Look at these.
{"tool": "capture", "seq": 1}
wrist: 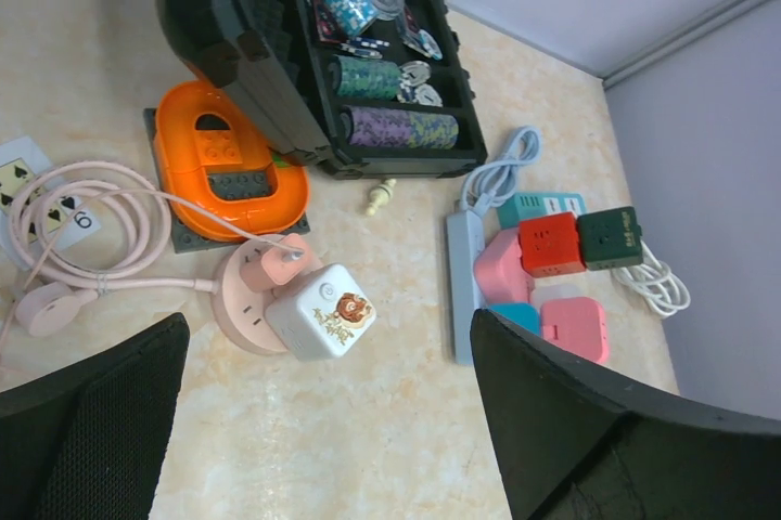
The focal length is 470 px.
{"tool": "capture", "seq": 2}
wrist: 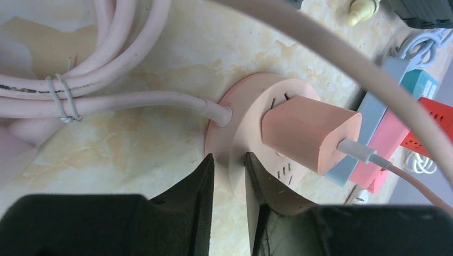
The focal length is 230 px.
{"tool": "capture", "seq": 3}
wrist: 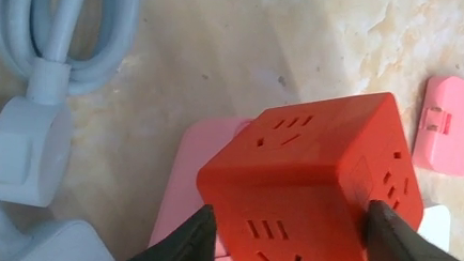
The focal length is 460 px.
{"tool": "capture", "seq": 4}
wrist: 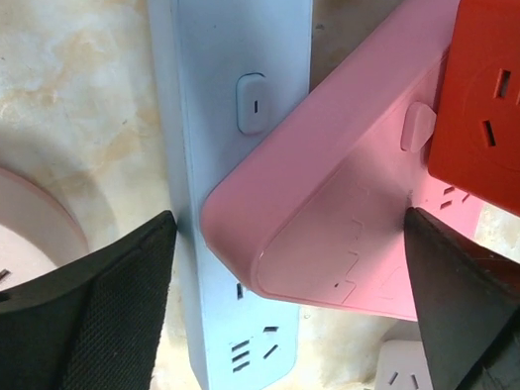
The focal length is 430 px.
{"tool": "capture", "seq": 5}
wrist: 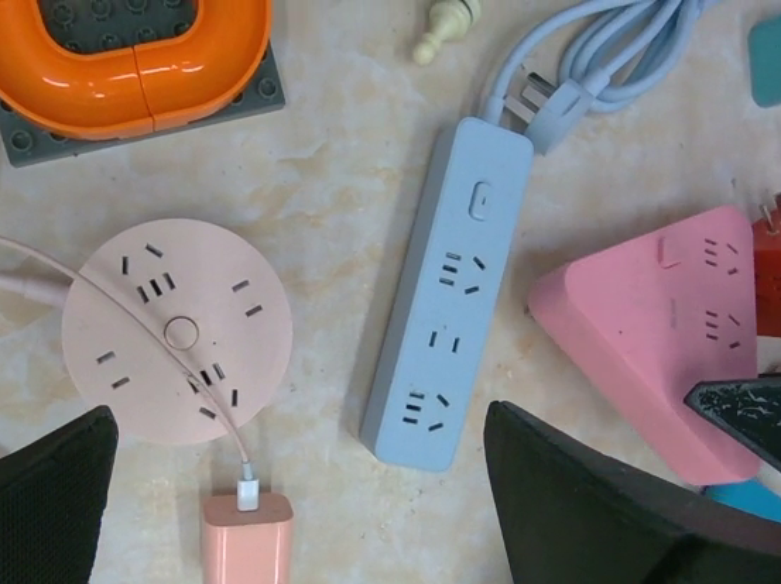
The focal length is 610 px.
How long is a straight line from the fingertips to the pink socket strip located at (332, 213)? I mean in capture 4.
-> 3.0 cm
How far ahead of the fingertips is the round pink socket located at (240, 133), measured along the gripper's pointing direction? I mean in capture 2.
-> 0.5 cm
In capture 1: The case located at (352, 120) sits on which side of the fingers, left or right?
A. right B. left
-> A
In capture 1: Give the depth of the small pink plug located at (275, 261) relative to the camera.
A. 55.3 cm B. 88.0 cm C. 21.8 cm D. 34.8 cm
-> D
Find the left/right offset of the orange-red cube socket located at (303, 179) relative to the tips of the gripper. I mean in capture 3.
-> 0.3 cm right
